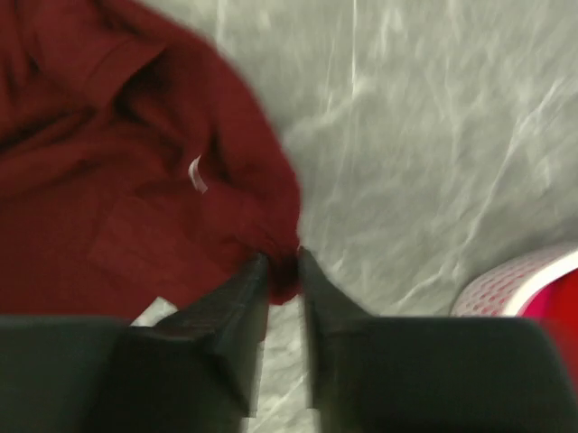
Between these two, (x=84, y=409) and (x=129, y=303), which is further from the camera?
(x=129, y=303)

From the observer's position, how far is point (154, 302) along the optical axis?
0.286 metres

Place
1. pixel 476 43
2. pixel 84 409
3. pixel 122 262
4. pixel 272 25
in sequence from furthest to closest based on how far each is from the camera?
pixel 476 43, pixel 272 25, pixel 122 262, pixel 84 409

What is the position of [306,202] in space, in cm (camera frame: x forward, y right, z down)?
(30.8, 0.9, -1.1)

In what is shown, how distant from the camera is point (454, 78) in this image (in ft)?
1.090

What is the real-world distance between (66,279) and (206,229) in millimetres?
113

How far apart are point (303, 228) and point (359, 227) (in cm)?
5.2

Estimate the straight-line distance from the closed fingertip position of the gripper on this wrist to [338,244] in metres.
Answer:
0.173

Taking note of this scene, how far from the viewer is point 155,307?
28.6cm

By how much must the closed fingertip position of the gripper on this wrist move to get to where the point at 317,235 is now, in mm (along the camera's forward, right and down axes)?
(163, 24, 0)

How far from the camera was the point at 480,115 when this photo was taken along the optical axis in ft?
1.115

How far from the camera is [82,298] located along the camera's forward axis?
10.69 inches

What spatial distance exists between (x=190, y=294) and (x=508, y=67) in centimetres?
36.4

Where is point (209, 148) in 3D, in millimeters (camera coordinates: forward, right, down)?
(251, -62, -47)

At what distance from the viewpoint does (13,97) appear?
0.237 meters

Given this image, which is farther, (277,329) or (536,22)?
(536,22)

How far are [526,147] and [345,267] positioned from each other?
22.3 centimetres

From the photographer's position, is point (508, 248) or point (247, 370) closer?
point (247, 370)

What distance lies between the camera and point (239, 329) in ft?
0.271

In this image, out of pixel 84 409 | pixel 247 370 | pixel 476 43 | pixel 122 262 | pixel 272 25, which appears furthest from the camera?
pixel 476 43

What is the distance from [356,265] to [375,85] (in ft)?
0.534

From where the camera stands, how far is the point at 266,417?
1.019 ft

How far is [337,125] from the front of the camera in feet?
1.019

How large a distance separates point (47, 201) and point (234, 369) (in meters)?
0.259

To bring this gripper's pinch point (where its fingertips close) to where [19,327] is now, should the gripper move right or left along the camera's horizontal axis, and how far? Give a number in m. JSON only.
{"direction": "left", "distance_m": 0.021}

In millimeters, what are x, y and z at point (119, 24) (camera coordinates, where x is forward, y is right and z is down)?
(237, -119, -128)

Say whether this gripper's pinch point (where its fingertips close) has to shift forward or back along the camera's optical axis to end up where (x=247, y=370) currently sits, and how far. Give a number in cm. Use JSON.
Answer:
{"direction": "back", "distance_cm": 5.4}
